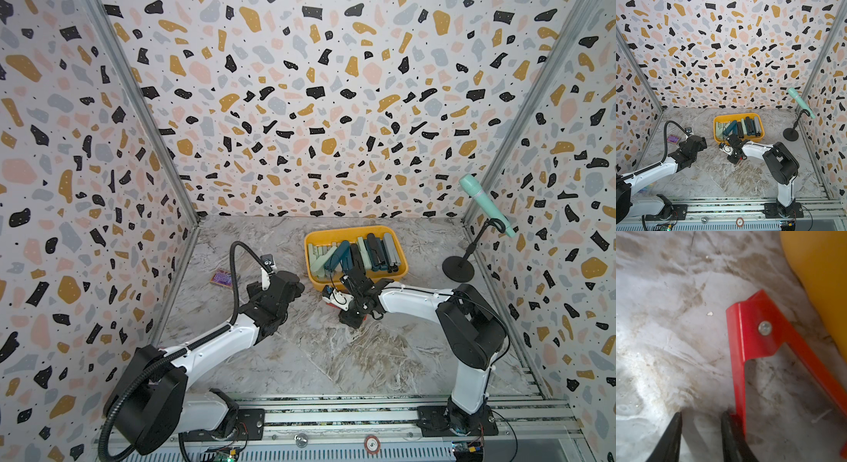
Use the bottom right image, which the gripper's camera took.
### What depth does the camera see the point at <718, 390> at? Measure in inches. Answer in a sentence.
The z-distance from the camera to the point at <718, 390> is 3.8in.

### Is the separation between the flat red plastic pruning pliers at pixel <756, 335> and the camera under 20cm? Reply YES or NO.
YES

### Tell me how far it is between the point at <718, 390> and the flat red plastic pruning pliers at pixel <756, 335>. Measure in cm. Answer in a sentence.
The straight-line distance between the point at <718, 390> and the flat red plastic pruning pliers at pixel <756, 335> is 4.9cm.

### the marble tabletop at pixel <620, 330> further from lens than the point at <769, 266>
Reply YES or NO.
NO

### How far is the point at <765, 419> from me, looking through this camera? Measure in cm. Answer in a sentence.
The distance from the camera to the point at <765, 419> is 10.5cm.

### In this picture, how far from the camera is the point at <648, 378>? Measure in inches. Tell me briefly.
From the lens, the point at <648, 378> is about 3.3in away.

